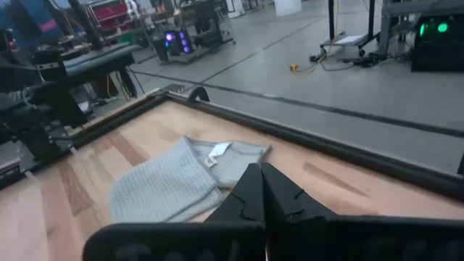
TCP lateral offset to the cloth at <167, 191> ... Left by 122 millimetres.
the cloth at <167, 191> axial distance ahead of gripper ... 241 millimetres.
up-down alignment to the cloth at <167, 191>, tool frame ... Down by 177 millimetres.
